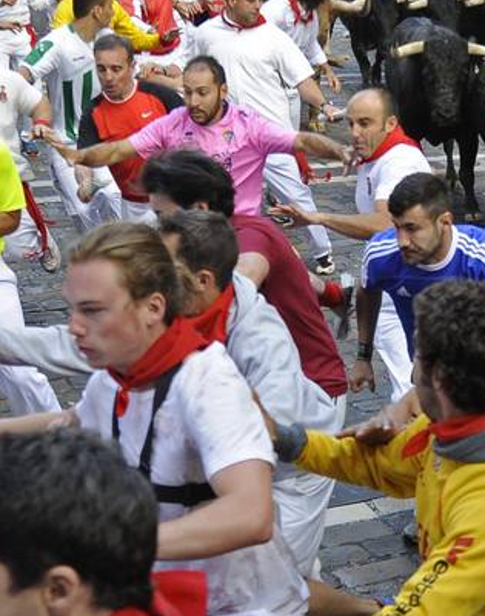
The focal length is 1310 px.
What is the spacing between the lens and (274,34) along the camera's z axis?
29.0ft

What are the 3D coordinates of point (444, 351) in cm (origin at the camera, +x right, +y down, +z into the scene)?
(45, 10, 292)

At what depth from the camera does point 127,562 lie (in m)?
1.93

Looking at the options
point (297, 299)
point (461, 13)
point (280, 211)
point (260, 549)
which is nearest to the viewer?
point (260, 549)

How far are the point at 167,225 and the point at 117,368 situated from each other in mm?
714

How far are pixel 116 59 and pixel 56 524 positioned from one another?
5.86 metres

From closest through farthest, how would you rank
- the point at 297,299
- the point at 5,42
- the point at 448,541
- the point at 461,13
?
the point at 448,541, the point at 297,299, the point at 5,42, the point at 461,13

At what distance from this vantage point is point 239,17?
347 inches

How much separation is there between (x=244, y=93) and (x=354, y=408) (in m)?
2.63

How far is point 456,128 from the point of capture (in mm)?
11187

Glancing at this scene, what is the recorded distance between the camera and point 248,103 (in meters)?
8.81

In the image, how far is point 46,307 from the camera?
8.73 m

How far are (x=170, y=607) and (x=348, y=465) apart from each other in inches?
60.8

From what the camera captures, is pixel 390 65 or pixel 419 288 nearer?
pixel 419 288

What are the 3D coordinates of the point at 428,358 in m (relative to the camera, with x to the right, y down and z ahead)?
(0.42, 0.11, 2.96)

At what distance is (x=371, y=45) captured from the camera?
51.9 feet

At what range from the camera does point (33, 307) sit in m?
8.75

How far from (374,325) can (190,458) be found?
2689mm

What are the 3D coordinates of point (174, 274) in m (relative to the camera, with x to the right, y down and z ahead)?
(-0.18, -0.09, 3.36)

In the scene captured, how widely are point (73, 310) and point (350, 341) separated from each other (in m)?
4.99

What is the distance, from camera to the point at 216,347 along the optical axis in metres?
3.36

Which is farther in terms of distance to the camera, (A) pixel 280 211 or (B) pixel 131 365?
(A) pixel 280 211

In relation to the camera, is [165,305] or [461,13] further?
[461,13]
